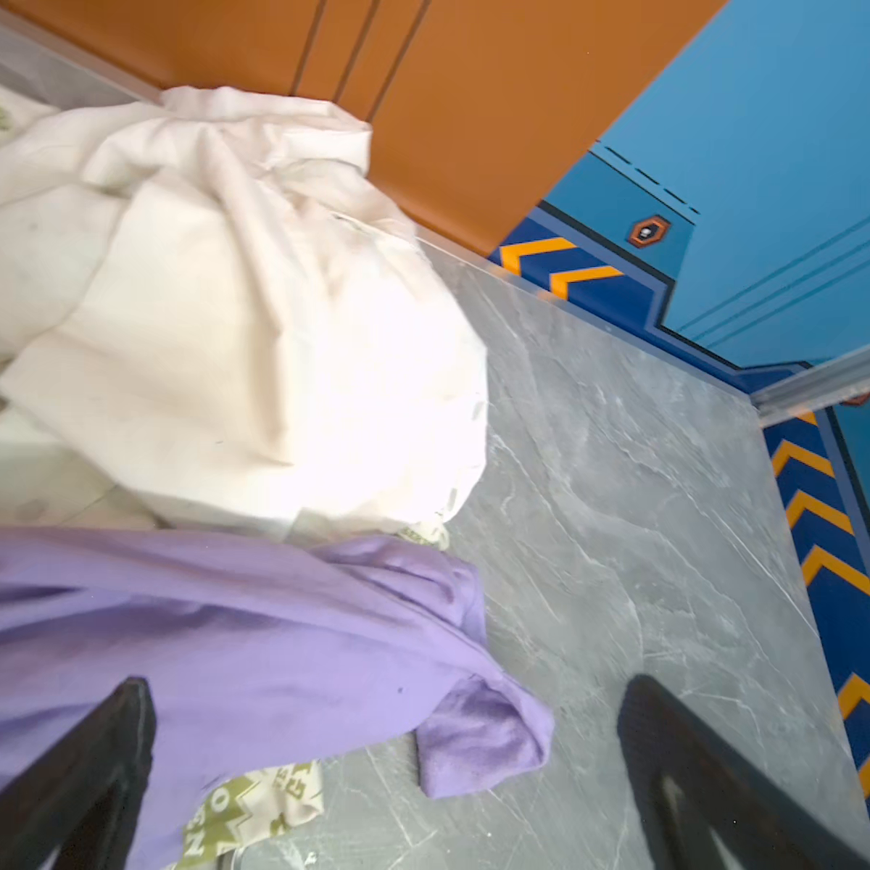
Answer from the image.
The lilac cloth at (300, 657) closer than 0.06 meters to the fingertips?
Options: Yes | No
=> No
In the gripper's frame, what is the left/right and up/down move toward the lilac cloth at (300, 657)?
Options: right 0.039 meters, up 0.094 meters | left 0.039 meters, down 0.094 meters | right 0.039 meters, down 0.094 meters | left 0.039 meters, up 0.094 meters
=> left 0.039 meters, down 0.094 meters
